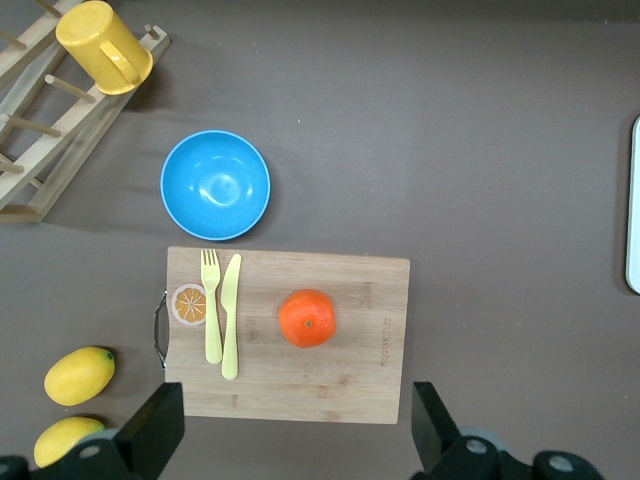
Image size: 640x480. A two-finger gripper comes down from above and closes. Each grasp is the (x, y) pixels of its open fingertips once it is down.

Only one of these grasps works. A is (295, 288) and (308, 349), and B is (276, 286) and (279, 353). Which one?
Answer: A

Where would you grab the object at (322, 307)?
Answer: [[272, 317], [342, 317]]

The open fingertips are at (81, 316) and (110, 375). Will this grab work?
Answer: No

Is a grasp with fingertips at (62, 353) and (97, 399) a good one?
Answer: Yes

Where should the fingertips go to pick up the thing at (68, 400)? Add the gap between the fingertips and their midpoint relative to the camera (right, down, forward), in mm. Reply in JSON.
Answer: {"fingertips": [[66, 347], [105, 397]], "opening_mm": 85, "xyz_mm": [-317, 172, 514]}

